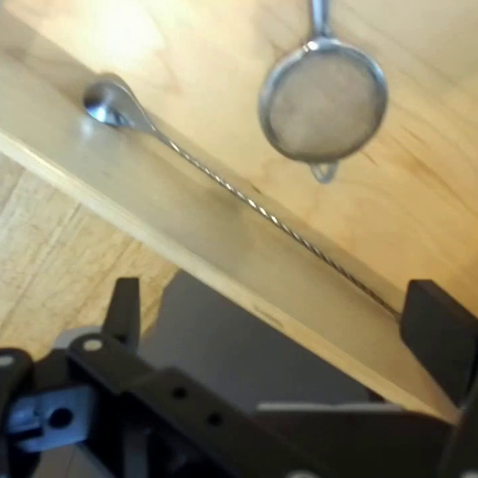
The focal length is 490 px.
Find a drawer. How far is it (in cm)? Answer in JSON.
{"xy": [148, 231], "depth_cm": 26.7}
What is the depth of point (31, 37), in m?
0.30
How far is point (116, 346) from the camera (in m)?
0.12
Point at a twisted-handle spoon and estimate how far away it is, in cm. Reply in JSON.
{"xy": [241, 193], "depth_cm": 34.3}
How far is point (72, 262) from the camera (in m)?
1.15
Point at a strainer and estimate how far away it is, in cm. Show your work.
Position in the image: (324, 104)
Edge pixels: (277, 63), (382, 120)
Size in pixels = √((382 - 277)² + (120 - 63)²) = 119 px
Actual size ≈ 7.5 cm
Depth = focal length · actual size / size in pixels = 490 · 7.5 / 119 = 30.9 cm
